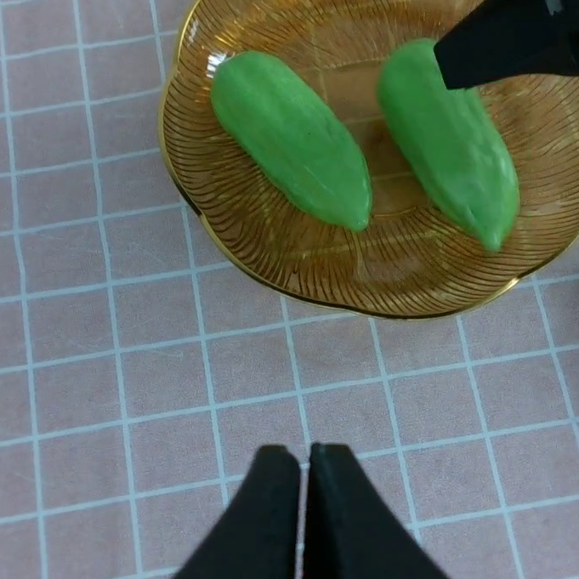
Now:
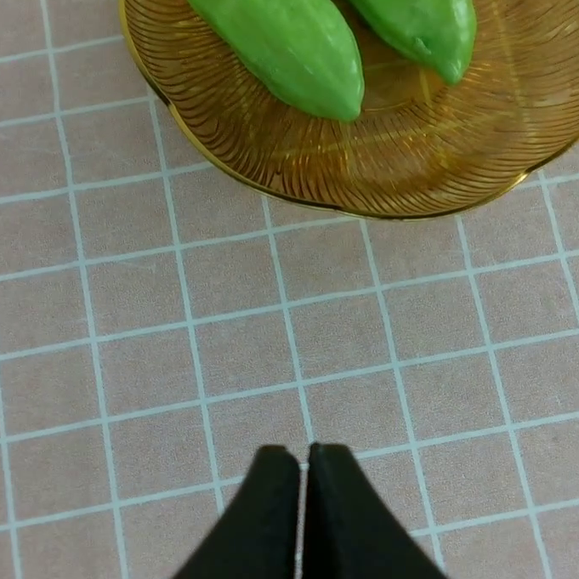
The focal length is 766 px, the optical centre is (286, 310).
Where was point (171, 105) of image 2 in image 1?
[200, 213]
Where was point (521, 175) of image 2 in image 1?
[514, 280]
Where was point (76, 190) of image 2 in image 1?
[114, 285]
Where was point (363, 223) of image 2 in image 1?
[371, 319]
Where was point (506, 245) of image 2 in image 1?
[501, 340]
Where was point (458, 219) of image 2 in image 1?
[457, 317]
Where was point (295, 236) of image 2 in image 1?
[309, 329]
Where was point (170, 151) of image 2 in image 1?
[198, 252]
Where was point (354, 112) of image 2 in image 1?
[363, 223]
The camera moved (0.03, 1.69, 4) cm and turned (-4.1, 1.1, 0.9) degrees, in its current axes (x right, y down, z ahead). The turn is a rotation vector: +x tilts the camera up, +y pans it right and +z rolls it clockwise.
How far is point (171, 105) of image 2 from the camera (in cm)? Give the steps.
Same point in image 1: (200, 213)
Lens distortion: small
Without the rotation = (200, 213) rotated by (4.1, -1.1, -0.9) degrees = (182, 158)
Shift in y = 158 − 105 = 53 px
Pixels from centre = 158 − 310 = -152 px
Depth = (focal length × move down − pixels from centre × move ahead) ÷ shift = (766 × 1.69 − (-152) × 4) ÷ 53 = (1294.54 − (-608)) ÷ 53 = 1902.54 ÷ 53 = 35.9 cm
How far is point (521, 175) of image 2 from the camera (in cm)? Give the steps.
Same point in image 1: (514, 280)
Lens distortion: small
Without the rotation = (514, 280) rotated by (4.1, -1.1, -0.9) degrees = (498, 222)
Shift in y = 222 − 175 = 47 px
Pixels from centre = 222 − 310 = -88 px
Depth = (focal length × move down − pixels from centre × move ahead) ÷ shift = (766 × 1.69 − (-88) × 4) ÷ 47 = (1294.54 − (-352)) ÷ 47 = 1646.54 ÷ 47 = 35.0 cm
